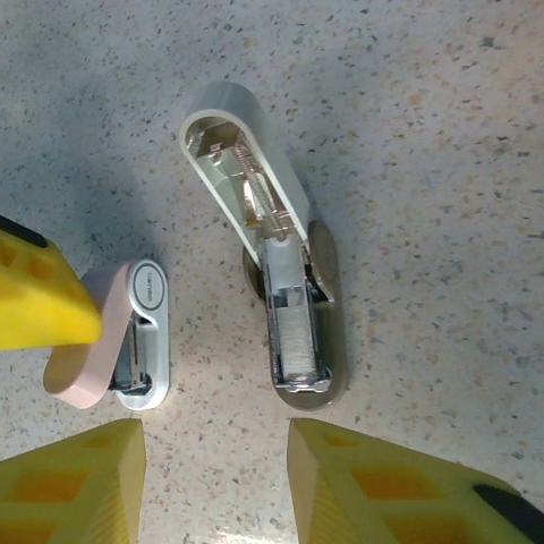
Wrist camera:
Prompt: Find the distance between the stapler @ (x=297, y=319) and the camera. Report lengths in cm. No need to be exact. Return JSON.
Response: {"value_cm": 15}

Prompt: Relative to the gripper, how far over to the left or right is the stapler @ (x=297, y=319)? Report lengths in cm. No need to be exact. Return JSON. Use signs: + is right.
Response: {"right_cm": 3}

